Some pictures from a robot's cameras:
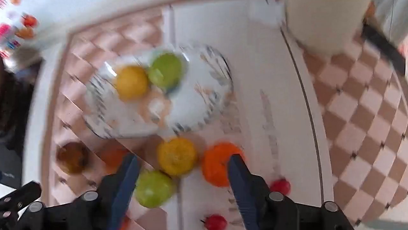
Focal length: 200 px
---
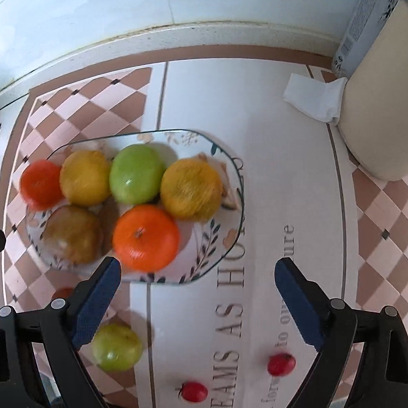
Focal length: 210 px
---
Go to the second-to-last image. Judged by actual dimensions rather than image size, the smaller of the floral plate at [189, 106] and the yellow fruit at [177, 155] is the yellow fruit.
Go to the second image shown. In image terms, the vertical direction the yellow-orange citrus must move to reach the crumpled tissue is up.
